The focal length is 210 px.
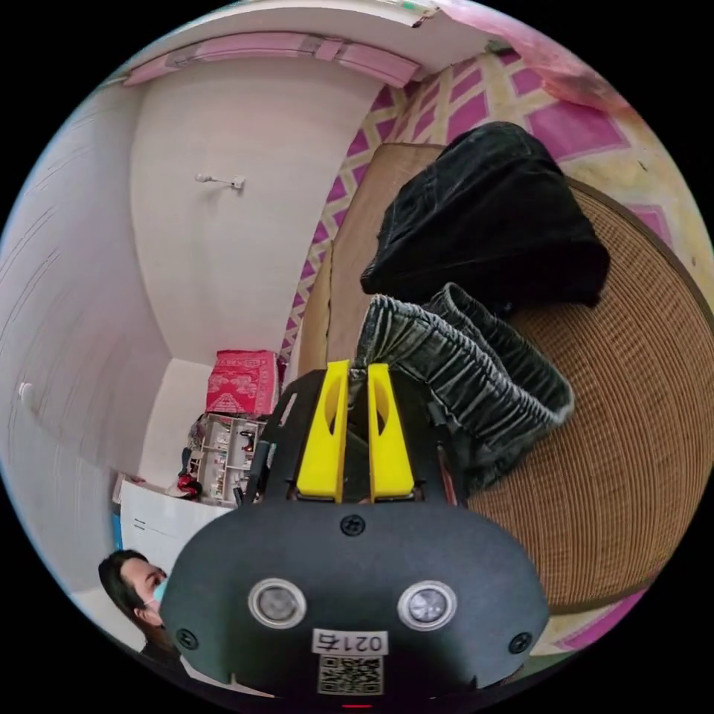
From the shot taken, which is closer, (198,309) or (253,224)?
(253,224)

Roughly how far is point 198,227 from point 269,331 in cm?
165.2

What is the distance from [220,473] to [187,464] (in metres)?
0.568

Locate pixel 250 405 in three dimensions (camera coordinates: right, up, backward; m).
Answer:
(-1.632, -0.604, -2.863)

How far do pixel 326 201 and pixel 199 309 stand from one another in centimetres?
214.3

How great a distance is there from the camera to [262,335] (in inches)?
112.96

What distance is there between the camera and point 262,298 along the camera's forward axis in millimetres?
2339

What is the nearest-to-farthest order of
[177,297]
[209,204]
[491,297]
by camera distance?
[491,297], [209,204], [177,297]

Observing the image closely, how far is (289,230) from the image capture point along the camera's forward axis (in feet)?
5.566

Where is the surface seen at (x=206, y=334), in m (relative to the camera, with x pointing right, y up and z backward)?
(-2.356, 0.461, -2.730)

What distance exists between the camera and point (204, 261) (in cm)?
179.1

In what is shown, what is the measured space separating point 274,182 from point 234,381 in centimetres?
266.9

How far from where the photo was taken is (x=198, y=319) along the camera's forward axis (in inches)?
97.34

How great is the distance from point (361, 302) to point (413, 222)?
0.533 meters

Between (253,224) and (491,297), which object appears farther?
(253,224)

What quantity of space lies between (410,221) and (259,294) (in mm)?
2444

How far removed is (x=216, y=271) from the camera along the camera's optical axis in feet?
6.328

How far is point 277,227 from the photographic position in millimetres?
1659

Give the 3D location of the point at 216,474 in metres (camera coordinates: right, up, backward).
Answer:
(-2.245, -1.693, -2.590)

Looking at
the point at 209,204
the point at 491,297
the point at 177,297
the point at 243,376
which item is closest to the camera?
the point at 491,297

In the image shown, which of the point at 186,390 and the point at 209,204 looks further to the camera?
the point at 186,390

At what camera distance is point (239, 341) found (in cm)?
294.0

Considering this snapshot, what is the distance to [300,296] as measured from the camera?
234.7 cm
